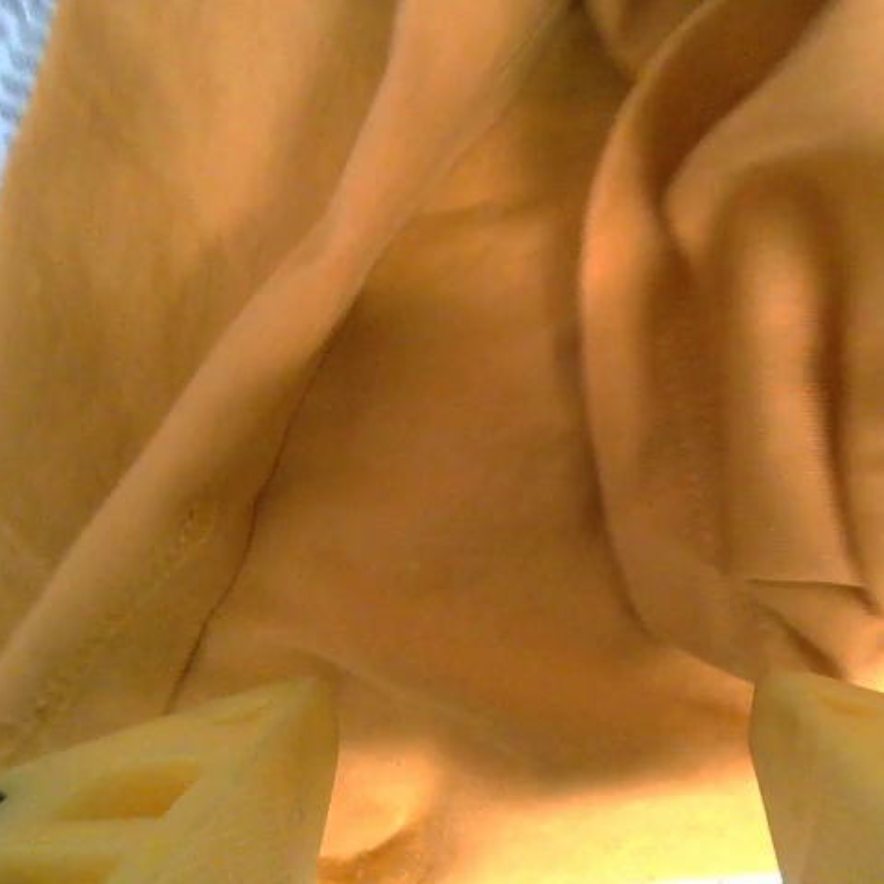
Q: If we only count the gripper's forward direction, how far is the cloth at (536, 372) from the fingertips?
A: 53 mm
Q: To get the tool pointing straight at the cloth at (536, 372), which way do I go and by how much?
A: 1 mm to the left, 27 mm up
